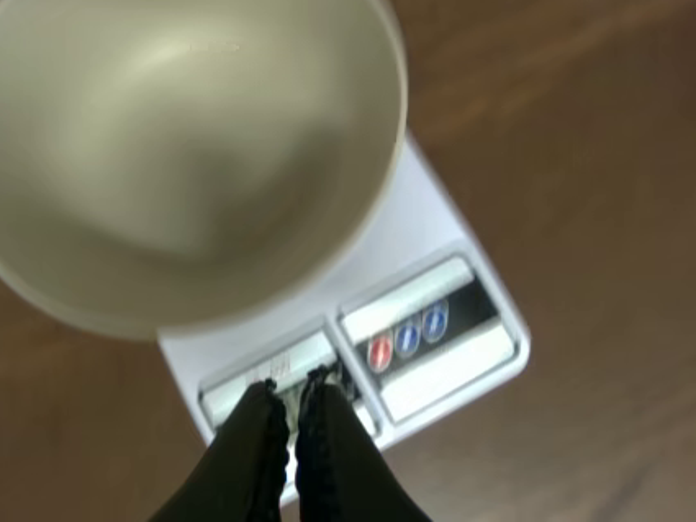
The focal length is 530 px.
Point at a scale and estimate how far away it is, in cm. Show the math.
Pixel: (402, 318)
Opposite edges: (198, 427), (479, 246)
Size in pixels = √((479 − 198)² + (427 − 246)²) = 334 px
Real size ≈ 15.3 cm
Depth = focal length × real size / size in pixels = 530 × 15.3 / 334 = 24.3 cm
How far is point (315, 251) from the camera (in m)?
0.185
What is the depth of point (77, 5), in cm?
22.4
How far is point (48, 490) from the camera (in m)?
0.258
